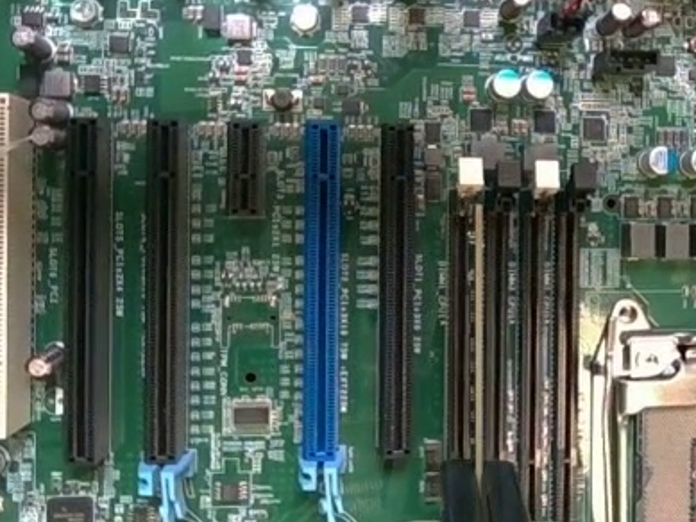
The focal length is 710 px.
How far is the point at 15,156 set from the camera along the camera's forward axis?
18.5 cm

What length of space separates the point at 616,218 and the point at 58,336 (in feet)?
0.520

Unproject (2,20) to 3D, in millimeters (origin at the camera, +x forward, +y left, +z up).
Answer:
(195, 92, 65)

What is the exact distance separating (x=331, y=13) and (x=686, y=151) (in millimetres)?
111

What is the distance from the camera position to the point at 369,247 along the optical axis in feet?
0.651

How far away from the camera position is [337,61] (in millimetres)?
196

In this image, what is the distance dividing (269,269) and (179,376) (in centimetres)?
3.7

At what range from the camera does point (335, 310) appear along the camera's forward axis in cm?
19.4

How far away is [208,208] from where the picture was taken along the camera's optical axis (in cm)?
19.8

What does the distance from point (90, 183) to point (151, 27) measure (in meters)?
0.045

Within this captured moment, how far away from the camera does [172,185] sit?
0.636 feet

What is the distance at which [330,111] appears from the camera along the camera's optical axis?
0.645 feet

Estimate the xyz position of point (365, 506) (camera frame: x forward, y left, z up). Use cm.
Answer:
(20.2, -0.6, -6.9)

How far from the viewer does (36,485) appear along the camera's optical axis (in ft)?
0.661

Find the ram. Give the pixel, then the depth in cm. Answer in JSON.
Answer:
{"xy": [478, 349], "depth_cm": 19.2}
